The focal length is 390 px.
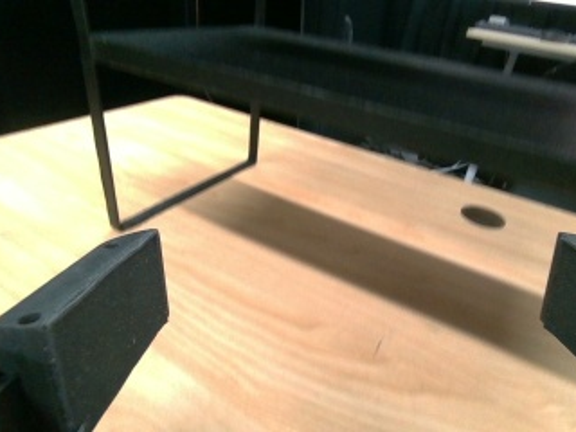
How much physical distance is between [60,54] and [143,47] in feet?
3.523

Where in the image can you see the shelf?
(441, 92)

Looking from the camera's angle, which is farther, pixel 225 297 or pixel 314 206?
pixel 314 206

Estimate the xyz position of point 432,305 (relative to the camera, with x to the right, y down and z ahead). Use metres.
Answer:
(0.078, 0.048, 0.205)

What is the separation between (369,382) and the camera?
0.535 feet

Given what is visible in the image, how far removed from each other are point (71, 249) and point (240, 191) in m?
0.116

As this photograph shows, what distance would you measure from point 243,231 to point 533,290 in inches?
7.07

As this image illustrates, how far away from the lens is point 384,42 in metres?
2.000

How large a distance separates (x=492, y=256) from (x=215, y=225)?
0.599ft

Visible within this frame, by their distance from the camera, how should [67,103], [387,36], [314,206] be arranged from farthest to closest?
[387,36]
[67,103]
[314,206]

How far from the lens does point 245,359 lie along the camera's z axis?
0.170 meters

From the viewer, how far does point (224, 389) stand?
6.16 inches

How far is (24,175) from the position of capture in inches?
11.28

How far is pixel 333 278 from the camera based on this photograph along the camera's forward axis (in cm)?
21.9

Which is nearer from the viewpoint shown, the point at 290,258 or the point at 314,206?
the point at 290,258

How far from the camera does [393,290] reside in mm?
213

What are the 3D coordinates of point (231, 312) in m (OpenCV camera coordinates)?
(-0.027, 0.046, 0.191)

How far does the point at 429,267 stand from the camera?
23.4cm
